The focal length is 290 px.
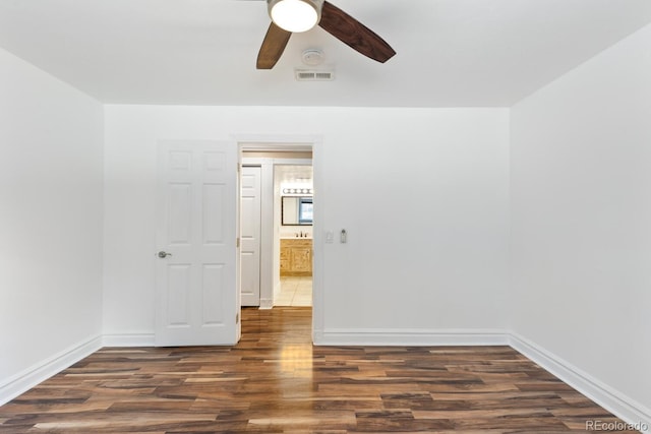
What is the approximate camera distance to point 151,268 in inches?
118

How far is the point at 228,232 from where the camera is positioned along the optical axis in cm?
302

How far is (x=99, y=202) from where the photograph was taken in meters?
2.92

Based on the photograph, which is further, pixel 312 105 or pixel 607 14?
pixel 312 105

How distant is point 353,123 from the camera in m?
3.06

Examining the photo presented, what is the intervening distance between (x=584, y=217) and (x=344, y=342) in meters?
2.35

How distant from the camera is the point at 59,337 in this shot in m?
2.51

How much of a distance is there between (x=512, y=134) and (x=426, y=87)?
116 centimetres

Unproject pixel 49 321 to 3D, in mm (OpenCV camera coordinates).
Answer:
(-2283, 866, 2410)

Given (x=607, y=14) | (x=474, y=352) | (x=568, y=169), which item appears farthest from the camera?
(x=474, y=352)

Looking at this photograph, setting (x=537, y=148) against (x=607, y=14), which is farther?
(x=537, y=148)

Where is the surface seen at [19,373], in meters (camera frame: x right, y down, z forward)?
(-2.28, 1.17, 2.17)

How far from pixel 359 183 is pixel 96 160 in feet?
8.68

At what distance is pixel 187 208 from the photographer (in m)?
2.99

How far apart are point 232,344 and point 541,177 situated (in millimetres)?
3390

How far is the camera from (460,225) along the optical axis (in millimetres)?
3057

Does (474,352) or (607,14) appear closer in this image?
(607,14)

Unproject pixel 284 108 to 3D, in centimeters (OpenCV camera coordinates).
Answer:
(-43, -114, 306)

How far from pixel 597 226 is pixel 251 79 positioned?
9.50 feet

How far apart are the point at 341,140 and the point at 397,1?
1566mm

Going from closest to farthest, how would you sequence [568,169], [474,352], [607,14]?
[607,14] → [568,169] → [474,352]

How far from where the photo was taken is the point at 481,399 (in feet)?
6.98

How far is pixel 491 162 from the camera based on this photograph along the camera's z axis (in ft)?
10.1
